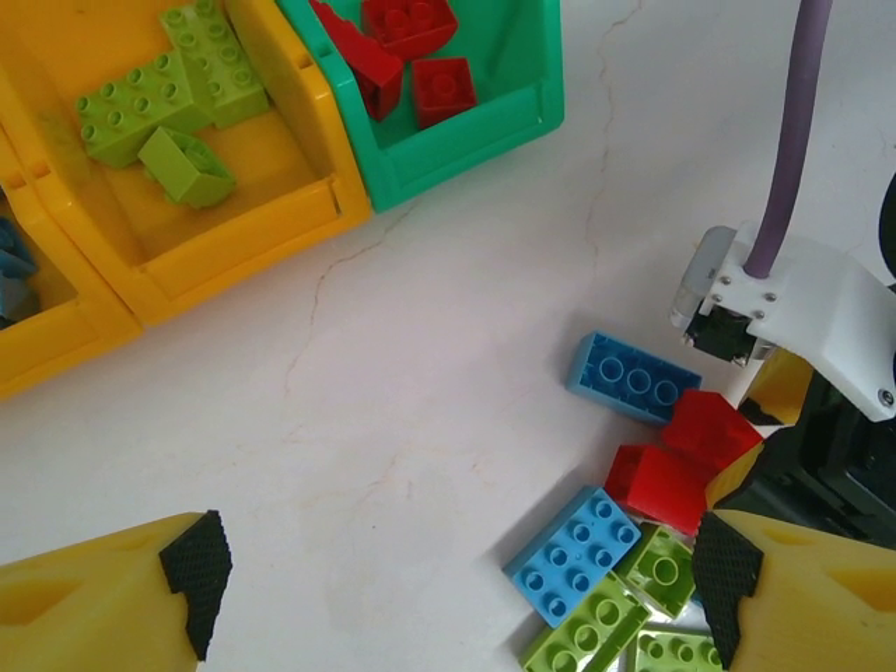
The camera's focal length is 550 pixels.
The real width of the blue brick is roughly 3 cm.
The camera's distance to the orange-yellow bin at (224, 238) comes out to 25 cm.
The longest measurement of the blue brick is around 6 cm.
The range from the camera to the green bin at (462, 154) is 29 cm.
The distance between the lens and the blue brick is 27 cm.
